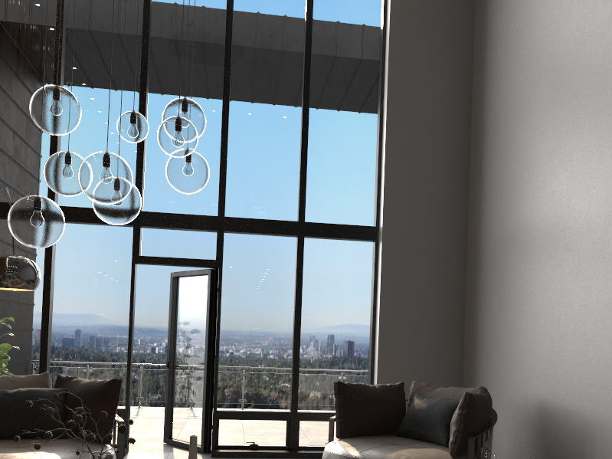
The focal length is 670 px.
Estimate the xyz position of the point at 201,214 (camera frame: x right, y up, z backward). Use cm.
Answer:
(-112, 15, -733)

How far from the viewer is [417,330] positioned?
23.3 feet

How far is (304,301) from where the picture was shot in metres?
7.30

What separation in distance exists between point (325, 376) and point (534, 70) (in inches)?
144

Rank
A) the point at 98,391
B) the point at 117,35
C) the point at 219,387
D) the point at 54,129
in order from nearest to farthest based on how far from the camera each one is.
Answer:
the point at 54,129 < the point at 98,391 < the point at 219,387 < the point at 117,35

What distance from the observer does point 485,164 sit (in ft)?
23.0

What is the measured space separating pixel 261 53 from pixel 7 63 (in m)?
2.61

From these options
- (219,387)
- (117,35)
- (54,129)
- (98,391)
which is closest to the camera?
(54,129)

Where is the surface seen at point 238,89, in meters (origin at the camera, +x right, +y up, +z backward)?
(-0.72, 1.49, -7.59)

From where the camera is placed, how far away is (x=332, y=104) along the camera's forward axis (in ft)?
25.2

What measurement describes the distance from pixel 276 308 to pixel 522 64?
3418 mm

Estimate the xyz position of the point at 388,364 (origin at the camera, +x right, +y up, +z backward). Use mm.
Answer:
(884, -1435, -7024)

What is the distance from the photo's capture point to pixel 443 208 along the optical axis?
7365mm

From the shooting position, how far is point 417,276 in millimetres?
7210

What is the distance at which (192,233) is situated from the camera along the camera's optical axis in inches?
287

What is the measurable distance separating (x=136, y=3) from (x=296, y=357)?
412cm

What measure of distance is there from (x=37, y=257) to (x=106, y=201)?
4.37 metres

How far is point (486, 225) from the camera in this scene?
22.4 feet

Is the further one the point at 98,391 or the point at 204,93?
the point at 204,93

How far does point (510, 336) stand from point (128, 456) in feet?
13.0

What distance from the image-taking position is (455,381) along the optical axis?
7.07 m

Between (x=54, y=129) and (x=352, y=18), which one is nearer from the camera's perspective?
(x=54, y=129)

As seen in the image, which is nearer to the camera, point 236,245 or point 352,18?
point 236,245
